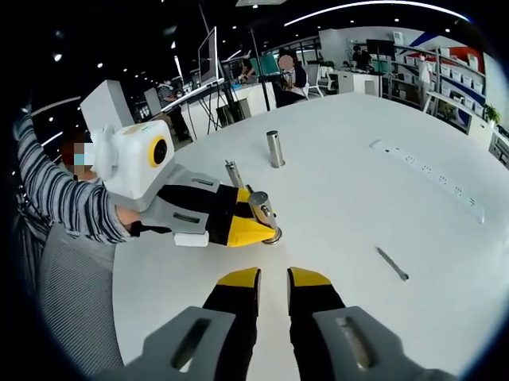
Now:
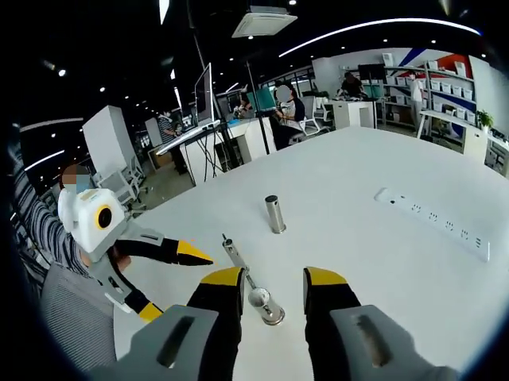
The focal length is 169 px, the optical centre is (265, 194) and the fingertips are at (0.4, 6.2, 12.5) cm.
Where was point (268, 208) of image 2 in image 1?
[269, 144]
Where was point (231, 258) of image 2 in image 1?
[231, 179]
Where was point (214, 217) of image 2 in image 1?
[218, 158]
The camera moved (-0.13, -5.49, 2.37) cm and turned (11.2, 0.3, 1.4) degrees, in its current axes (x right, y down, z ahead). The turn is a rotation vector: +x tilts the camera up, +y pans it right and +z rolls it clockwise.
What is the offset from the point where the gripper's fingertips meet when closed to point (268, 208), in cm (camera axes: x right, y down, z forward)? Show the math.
Same point in image 1: (269, 144)
Lens distortion: too large to triangulate
Estimated depth ≈ 25.6 cm
Right of the camera = (x − centre x) × depth ÷ focal length = (268 − 265) × 25.6 ÷ 169 = 0.5 cm
Down from the camera = (y − centre y) × depth ÷ focal length = (208 − 194) × 25.6 ÷ 169 = 2.1 cm
Offset = (right, down, depth) − fingertips = (0.5, 2.1, 25.6) − (0.4, 6.2, 12.5) = (0.1, -4.1, 13.1) cm
If I closed now, would that point be between the fingertips? no
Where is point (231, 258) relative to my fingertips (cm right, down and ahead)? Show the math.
Same point in image 1: (231, 179)
Lens distortion: too large to triangulate
Estimated depth ≈ 20.1 cm
Right of the camera ≈ -4.2 cm
Down from the camera ≈ 8.1 cm
Offset = (right, down, depth) − fingertips = (-4.2, 8.1, 20.1) − (0.4, 6.2, 12.5) = (-4.6, 1.9, 7.6) cm
If I closed now, would that point be between the fingertips? no
